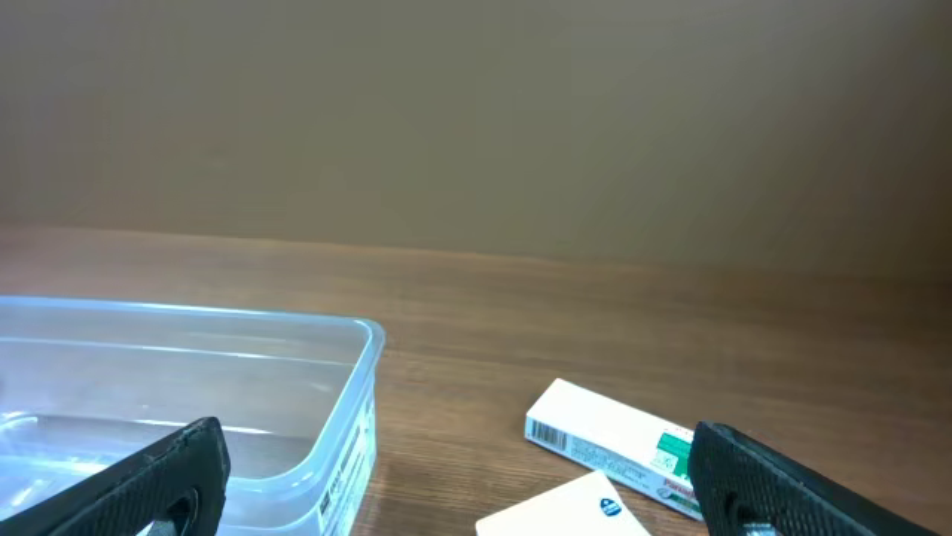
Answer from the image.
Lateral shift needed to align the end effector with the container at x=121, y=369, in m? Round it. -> left: 0.24 metres
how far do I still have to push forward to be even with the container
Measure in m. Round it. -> 0.20 metres
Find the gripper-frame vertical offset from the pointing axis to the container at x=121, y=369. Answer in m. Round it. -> down: 0.13 metres
